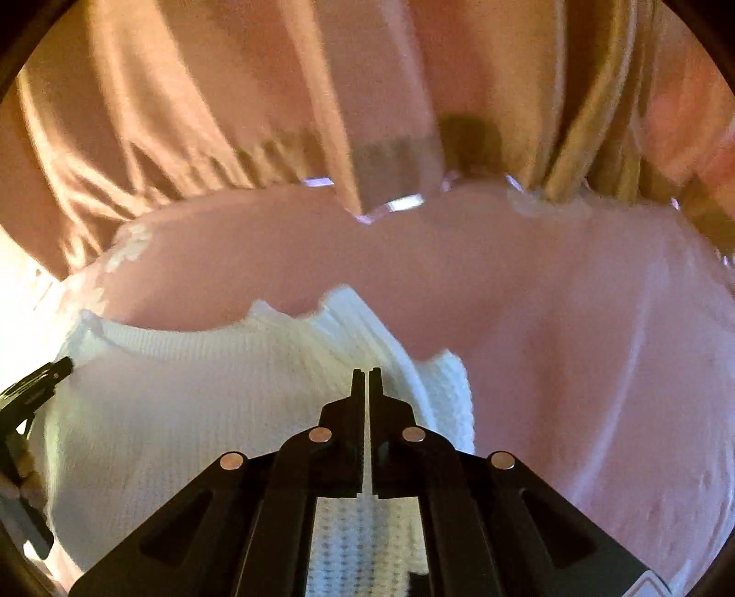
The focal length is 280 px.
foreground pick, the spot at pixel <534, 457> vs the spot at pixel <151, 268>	spot at pixel <534, 457>
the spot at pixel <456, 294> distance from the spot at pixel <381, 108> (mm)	157
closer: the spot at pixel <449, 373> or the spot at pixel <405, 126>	spot at pixel <449, 373>
